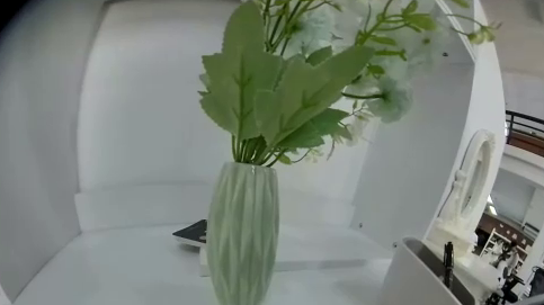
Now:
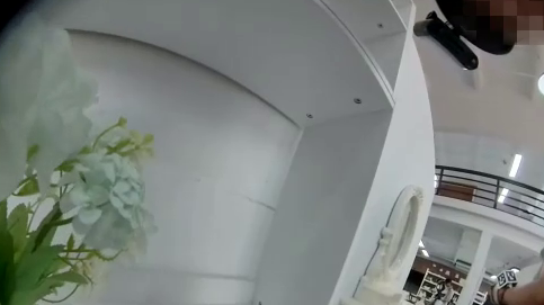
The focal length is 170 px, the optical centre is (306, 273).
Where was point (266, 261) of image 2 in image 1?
[367, 188]
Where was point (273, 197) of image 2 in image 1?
[371, 132]
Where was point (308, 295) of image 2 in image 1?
[414, 210]
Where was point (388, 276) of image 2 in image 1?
[458, 222]
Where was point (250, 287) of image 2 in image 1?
[351, 210]
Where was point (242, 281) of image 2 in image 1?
[346, 205]
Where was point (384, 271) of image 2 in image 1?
[456, 215]
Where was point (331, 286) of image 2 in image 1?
[437, 200]
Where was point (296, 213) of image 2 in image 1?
[398, 144]
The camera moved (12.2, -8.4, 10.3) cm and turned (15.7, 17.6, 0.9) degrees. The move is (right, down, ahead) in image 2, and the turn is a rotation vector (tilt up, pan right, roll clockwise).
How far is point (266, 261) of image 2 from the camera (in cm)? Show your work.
Same point in image 1: (367, 188)
Lens distortion: too large to triangulate
Estimated depth ≈ 42.1 cm
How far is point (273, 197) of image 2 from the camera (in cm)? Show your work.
Same point in image 1: (371, 132)
Lens distortion: too large to triangulate
Estimated depth ≈ 40.6 cm
